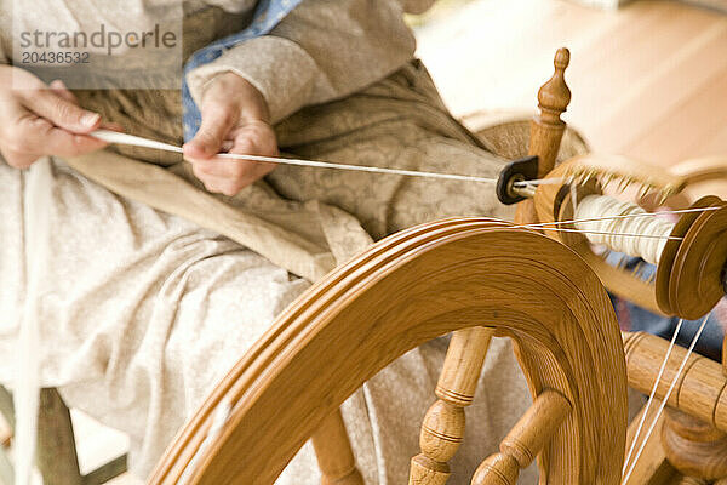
I'm wondering whether the wooden finial at (548, 127) is less wide than 1.3 cm. (yes/no)
no
